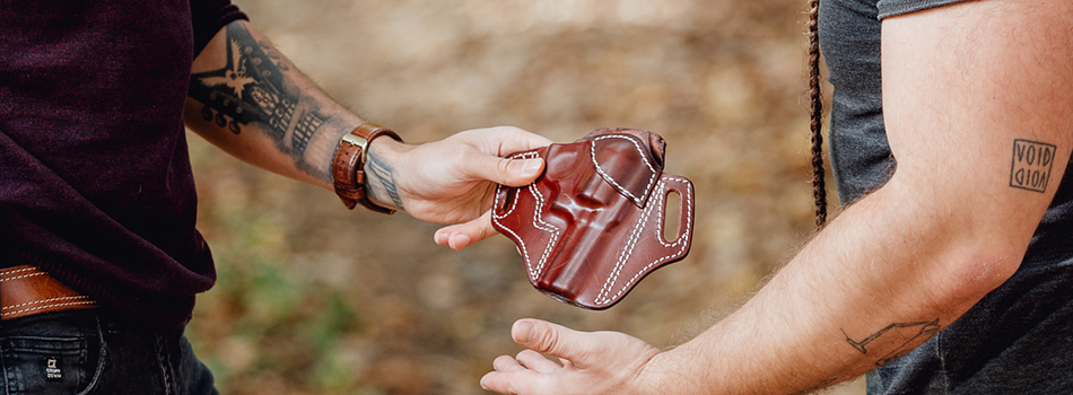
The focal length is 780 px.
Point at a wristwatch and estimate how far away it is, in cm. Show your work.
Position in the image: (355, 165)
Edges: (351, 209), (363, 123)
Span in the image = sqrt((363 - 351)^2 + (209 - 123)^2) = 87 px
Actual span ≈ 6.5 cm
Depth = focal length * actual span / span in the image = 780 * 6.5 / 87 = 58.3 cm
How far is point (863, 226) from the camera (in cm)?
38.8
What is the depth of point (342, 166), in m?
0.586
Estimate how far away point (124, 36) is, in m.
0.430
